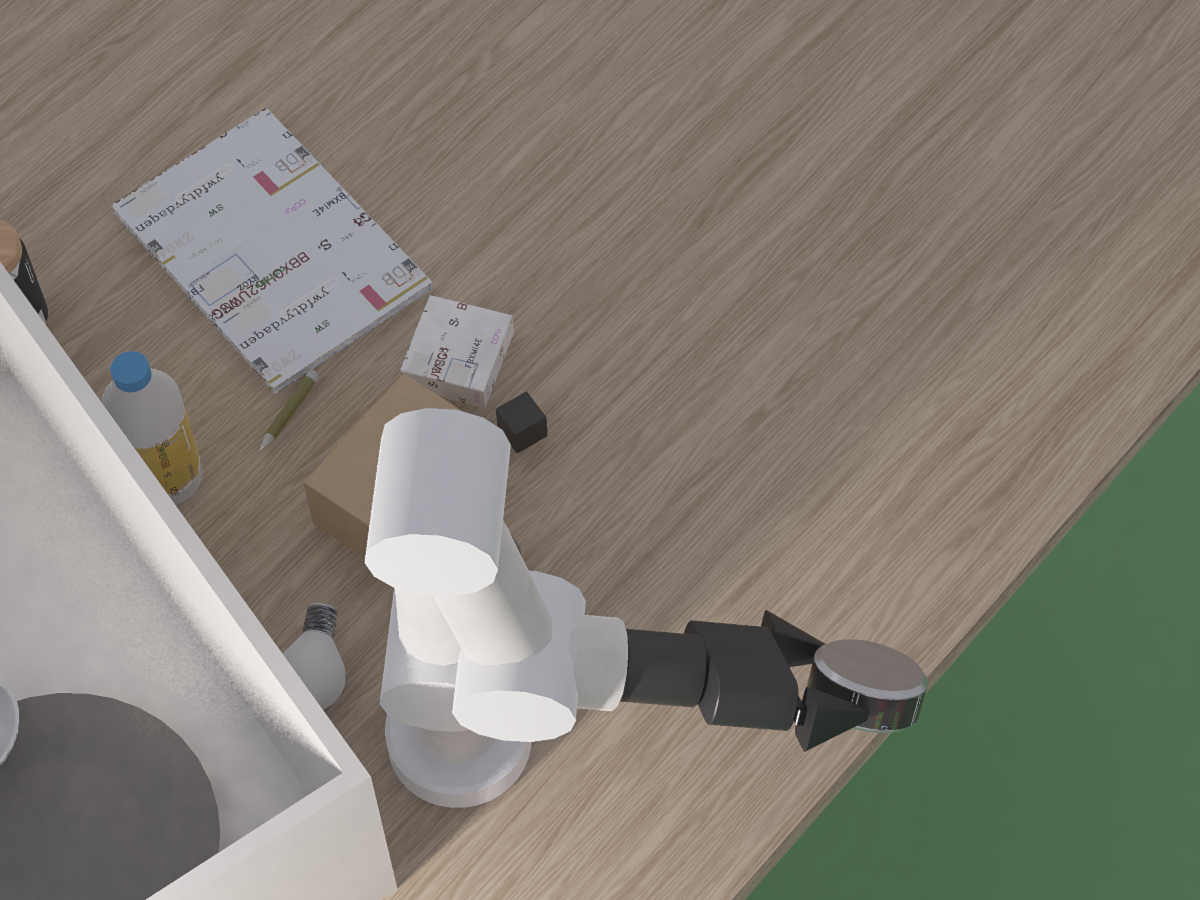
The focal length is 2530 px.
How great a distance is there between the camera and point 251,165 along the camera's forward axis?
226.4cm

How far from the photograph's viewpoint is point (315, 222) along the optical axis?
87.85 inches

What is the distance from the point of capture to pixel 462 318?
84.91 inches

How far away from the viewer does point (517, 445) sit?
2.111 m

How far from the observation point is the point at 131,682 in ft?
6.617

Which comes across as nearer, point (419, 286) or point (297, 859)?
point (297, 859)

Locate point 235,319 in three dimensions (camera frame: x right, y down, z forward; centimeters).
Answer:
(-31.5, -11.3, 218.1)

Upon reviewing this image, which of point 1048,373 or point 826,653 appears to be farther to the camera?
point 1048,373

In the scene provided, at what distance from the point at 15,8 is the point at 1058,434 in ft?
3.434

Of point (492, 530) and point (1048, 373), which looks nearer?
point (492, 530)

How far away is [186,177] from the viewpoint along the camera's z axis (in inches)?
88.90

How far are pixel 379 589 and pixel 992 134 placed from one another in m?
0.703

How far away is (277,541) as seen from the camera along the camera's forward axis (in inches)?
81.99

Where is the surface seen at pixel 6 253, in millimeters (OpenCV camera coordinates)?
(-492, -163, 2093)

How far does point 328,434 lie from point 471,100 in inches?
14.60

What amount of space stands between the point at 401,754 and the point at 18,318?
44.5cm

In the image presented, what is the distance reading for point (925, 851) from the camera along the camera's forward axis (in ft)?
9.499

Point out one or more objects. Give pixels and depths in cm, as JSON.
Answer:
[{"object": "bulb", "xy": [318, 655], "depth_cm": 197.0}, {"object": "can", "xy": [871, 682], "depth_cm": 181.5}]
